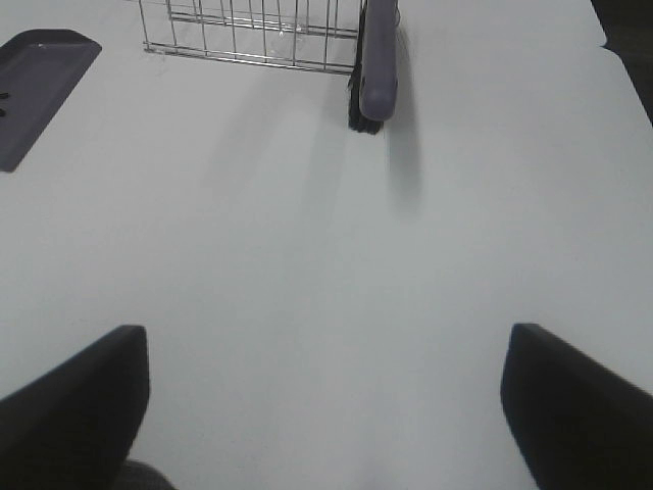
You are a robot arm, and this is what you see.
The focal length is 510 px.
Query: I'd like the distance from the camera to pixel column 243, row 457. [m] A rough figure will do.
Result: 0.33
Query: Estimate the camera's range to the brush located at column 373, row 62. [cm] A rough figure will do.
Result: 40
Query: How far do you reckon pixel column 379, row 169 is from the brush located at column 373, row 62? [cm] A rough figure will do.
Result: 13
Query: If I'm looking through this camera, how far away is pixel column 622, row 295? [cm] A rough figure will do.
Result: 42
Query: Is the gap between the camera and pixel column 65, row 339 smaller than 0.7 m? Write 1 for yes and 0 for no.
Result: 1
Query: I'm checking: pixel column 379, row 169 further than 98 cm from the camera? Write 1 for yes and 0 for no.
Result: 0
